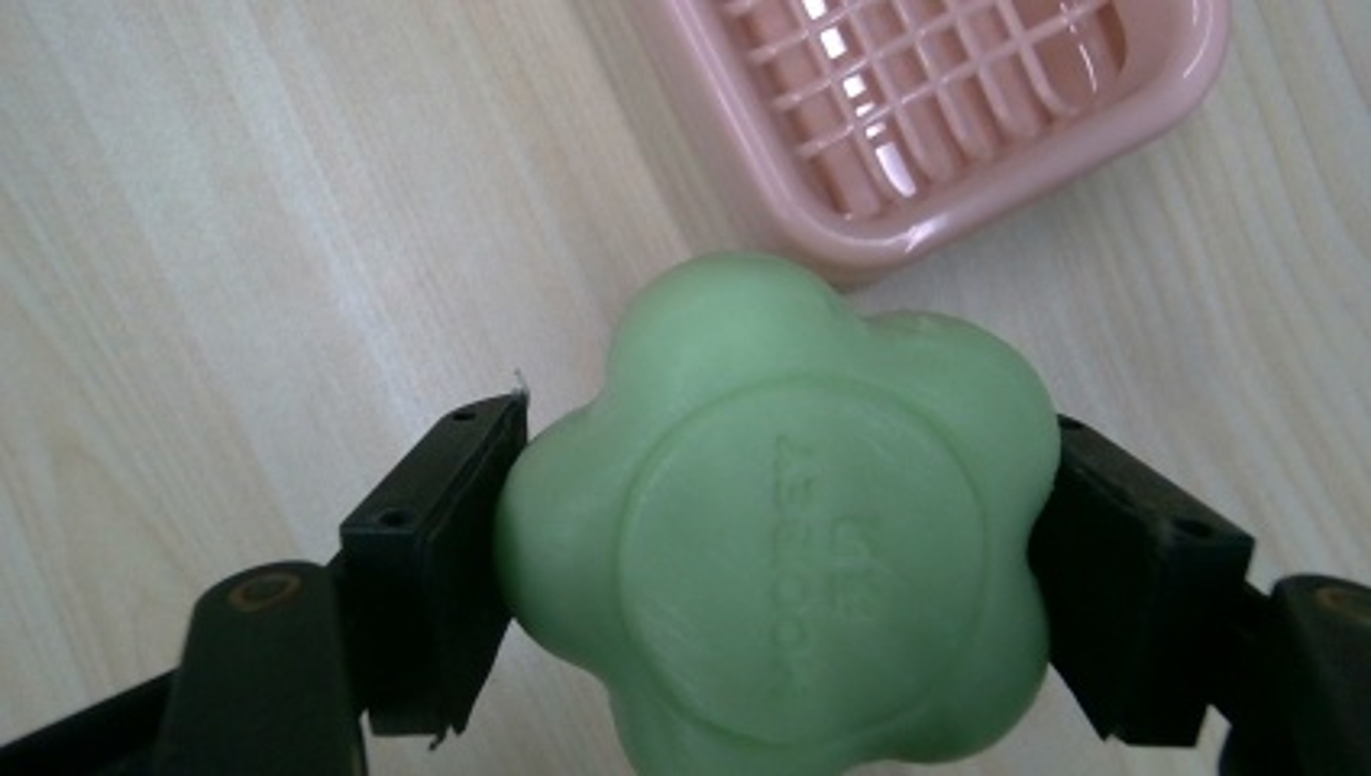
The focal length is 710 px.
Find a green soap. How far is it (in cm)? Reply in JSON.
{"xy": [767, 512], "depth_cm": 6.5}
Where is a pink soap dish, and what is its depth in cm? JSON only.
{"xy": [887, 118], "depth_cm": 13.3}
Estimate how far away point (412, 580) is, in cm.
6.5
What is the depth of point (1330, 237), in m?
0.150
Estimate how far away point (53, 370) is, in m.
0.151
